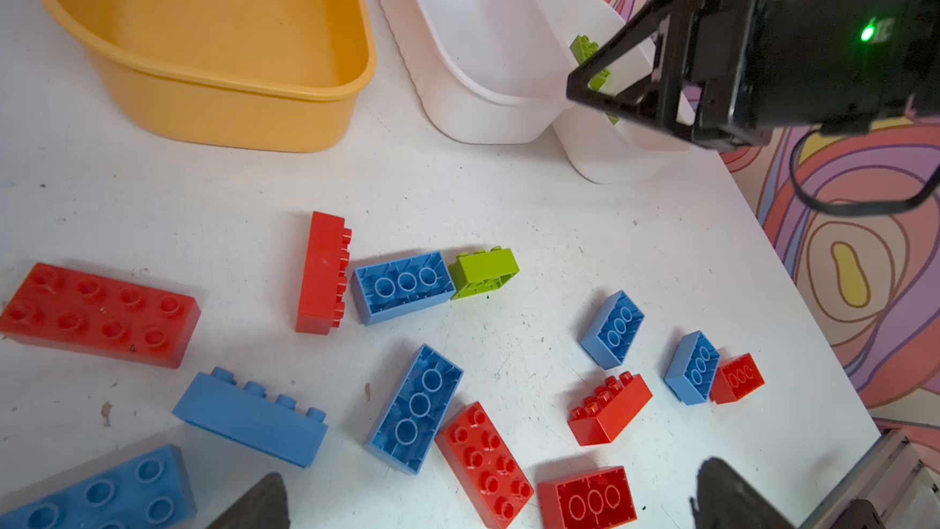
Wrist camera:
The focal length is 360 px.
Q1. Approach-axis distance from fingertips to the red lego at (71, 311), please.
A: 166 millimeters
B: 81 millimeters
C: 342 millimeters
D: 39 millimeters
A1. B: 81 millimeters

Q2. Calculate the tool-frame translation, excluding approach, that aligns the gripper with the red lego at (71, 311).
A: 173 millimeters right, then 8 millimeters up
B: 173 millimeters left, then 8 millimeters up
A2. B: 173 millimeters left, then 8 millimeters up

Q3. how far to strafe and how far to raise or lower to aim at the yellow tub at (239, 60)
A: 166 millimeters right, then 111 millimeters up
B: 166 millimeters right, then 111 millimeters down
C: 166 millimeters left, then 111 millimeters down
D: 166 millimeters left, then 111 millimeters up
A3. D: 166 millimeters left, then 111 millimeters up

Q4. Compute the lateral displacement of the blue lego at (235, 413) from the center of the fingertips.
A: 103 millimeters left
B: 103 millimeters right
A4. A: 103 millimeters left

